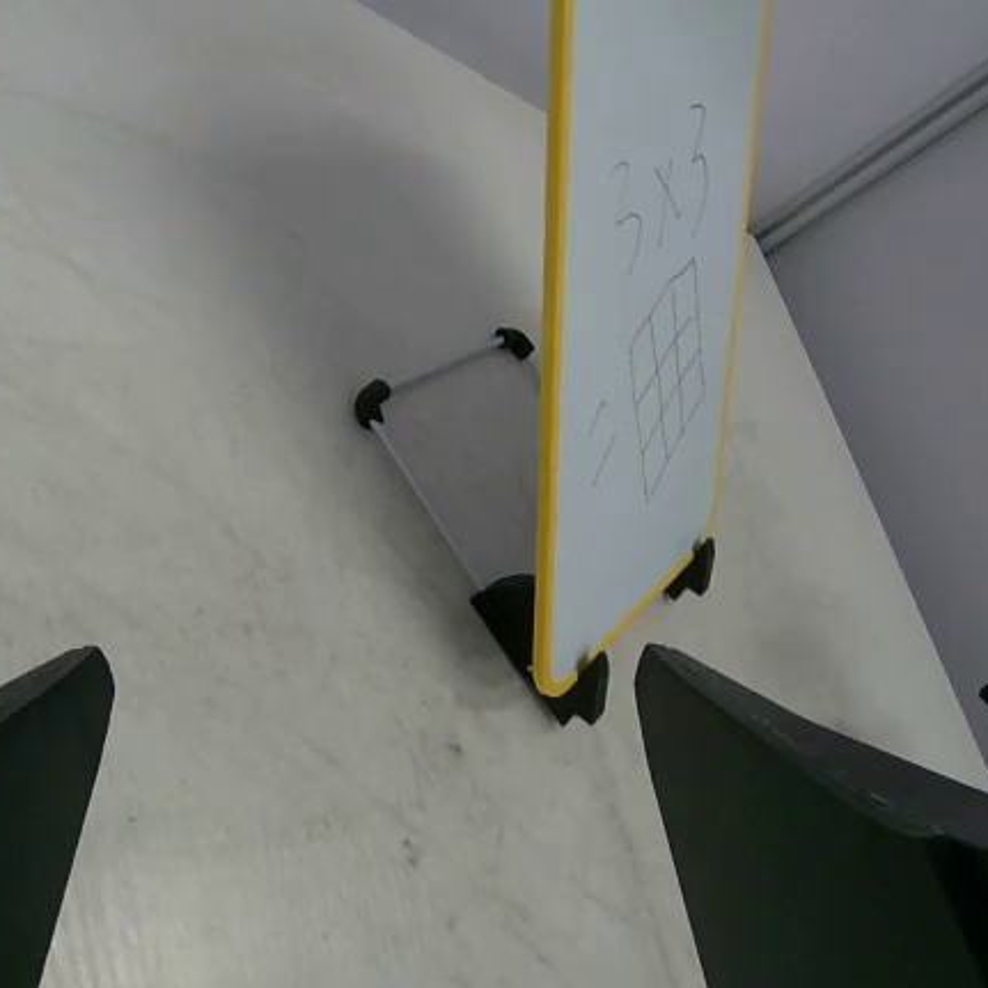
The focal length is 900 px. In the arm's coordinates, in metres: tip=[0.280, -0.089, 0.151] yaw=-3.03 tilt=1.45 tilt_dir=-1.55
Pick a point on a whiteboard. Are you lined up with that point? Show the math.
Whiteboard: at (659, 79)
Where the gripper would land if it went straight down: (60, 839)
Gap right in the picture ≈ 0.115 m
Gap up in the picture ≈ 0.260 m
Picture right, in the arm's axes = (cos(yaw), sin(yaw)) = (cos(-3.03), sin(-3.03)) = (-0.994, -0.111)
Picture up, in the arm's axes = (-sin(yaw), cos(yaw)) = (0.111, -0.994)
Move = gap right × picture right + gap up × picture up = 0.115 × (-0.994, -0.111) + 0.260 × (0.111, -0.994) = (-0.085, -0.271) m
Target = tip + move = (0.280, -0.089) + (-0.085, -0.271) = (0.195, -0.360) m
Distance to move = √((-0.085)² + (-0.271)²) = 0.284 m
Lined up (within 0.02 m)? 0.284 ≥ 0.02, so no
